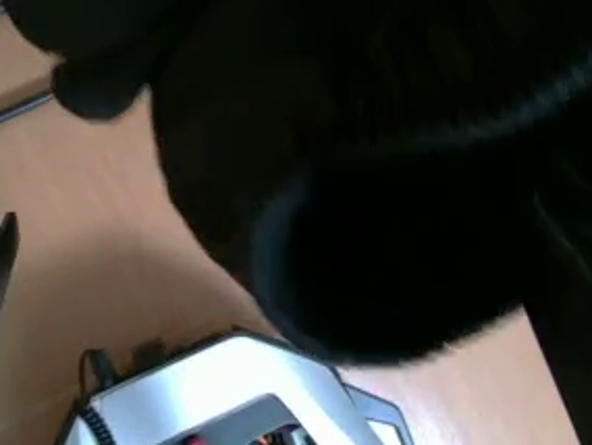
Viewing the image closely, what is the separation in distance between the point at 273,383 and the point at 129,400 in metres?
0.204

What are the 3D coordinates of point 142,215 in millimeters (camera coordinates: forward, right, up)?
(1188, -274, 14)

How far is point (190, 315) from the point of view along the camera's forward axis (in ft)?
3.931

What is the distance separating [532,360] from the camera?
137.8cm

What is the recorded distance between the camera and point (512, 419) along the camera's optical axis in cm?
136.0

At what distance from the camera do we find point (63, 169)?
3.777ft

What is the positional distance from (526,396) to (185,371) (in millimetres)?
765

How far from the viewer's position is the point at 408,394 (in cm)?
130.2

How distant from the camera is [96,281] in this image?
45.41 inches

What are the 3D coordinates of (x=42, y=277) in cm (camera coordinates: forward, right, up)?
(112.6, -43.6, -9.3)

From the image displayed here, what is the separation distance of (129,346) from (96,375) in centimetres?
26.7

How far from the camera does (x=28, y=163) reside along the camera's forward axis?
1133mm

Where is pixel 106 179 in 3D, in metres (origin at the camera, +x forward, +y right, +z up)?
(1.173, -0.334, 0.076)

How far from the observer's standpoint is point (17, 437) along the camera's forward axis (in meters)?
1.089

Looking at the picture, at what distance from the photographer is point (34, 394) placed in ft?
3.620
